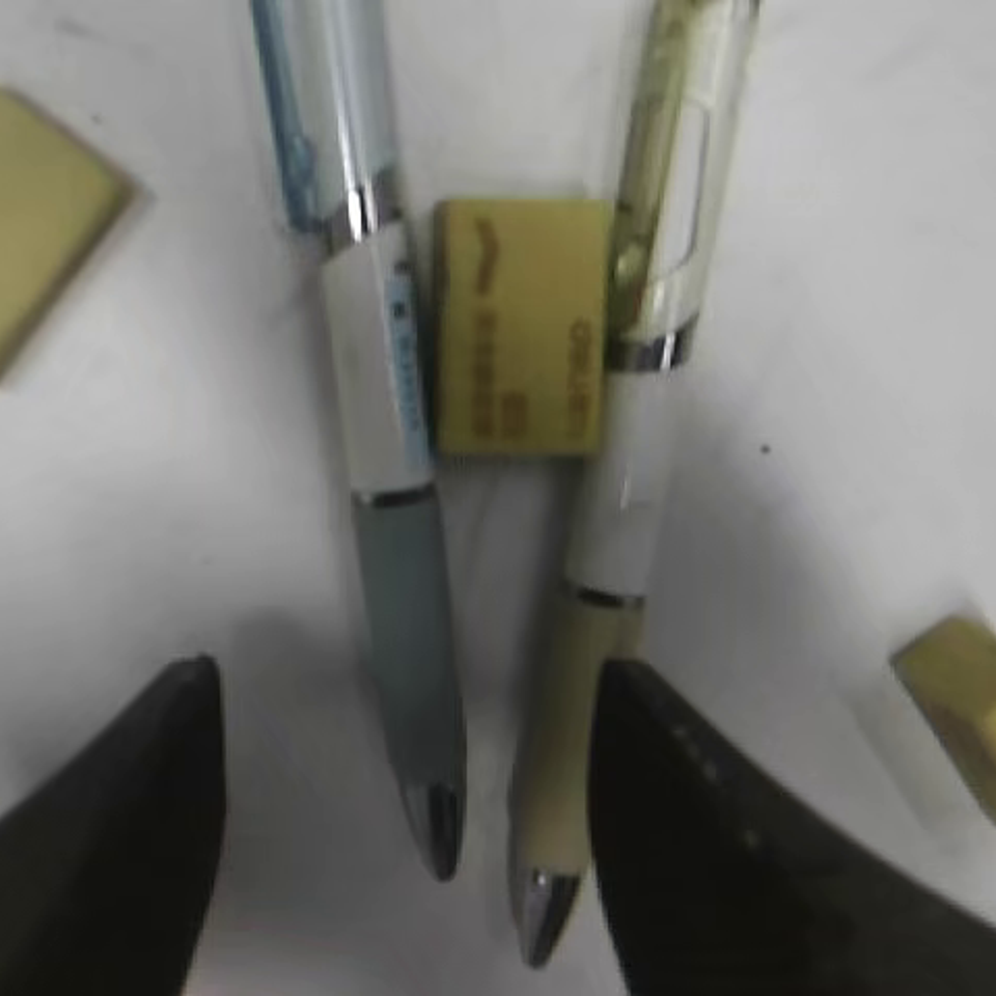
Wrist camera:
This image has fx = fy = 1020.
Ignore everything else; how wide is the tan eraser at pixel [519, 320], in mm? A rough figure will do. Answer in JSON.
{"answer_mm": 23}
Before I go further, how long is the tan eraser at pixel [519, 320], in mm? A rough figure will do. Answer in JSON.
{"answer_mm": 34}
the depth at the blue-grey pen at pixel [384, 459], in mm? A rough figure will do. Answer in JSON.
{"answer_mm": 137}
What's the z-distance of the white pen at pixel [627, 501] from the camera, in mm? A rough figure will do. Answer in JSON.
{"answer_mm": 144}
